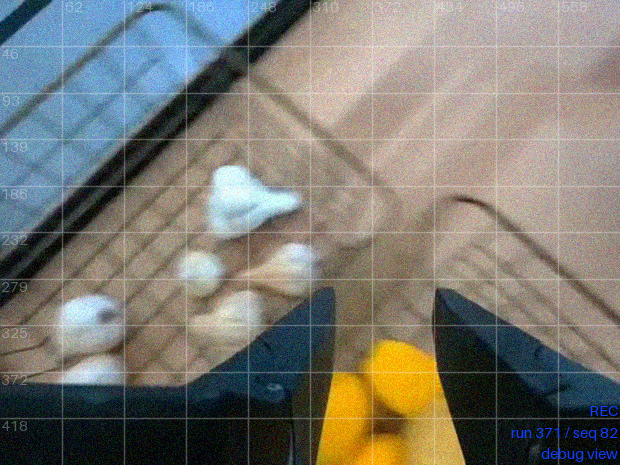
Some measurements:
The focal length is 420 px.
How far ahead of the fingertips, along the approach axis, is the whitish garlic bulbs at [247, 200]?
212 mm ahead.

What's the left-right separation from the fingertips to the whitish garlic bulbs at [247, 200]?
Just about 79 mm to the left.

